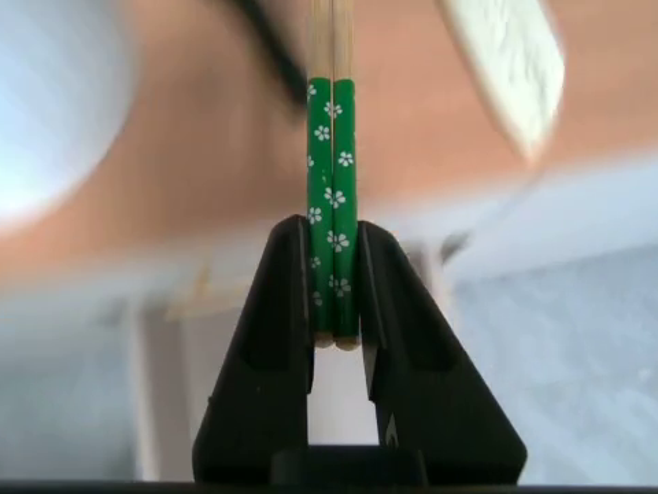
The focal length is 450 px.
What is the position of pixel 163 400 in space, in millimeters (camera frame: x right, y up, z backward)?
(-191, -177, -505)

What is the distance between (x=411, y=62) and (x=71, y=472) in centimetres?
108.4

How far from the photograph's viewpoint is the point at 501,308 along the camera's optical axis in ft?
3.14

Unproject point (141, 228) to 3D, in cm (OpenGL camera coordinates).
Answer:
(-10.3, 1.0, -23.9)

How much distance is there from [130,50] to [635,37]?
0.29 meters

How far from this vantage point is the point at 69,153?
0.748 feet

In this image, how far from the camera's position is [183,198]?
0.24 meters

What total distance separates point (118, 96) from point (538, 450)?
38.33 inches

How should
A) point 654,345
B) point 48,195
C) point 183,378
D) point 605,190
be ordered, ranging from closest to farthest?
point 48,195 → point 605,190 → point 183,378 → point 654,345

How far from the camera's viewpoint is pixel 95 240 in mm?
238

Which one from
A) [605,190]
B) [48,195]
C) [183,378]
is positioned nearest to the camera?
[48,195]

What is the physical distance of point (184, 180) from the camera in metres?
0.24

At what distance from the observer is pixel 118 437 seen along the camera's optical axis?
0.94 metres

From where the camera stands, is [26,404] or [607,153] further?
[26,404]

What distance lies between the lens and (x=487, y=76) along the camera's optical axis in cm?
25.1

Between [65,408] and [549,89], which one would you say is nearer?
[549,89]

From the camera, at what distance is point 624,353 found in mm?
928

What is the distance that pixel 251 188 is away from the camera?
24.4 centimetres

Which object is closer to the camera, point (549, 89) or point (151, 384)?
point (549, 89)

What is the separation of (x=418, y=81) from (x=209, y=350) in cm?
48.8

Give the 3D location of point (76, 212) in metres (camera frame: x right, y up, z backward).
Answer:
(-0.141, 0.019, -0.240)

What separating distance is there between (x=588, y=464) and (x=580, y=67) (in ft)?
2.94

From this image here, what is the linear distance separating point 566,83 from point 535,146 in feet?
0.15
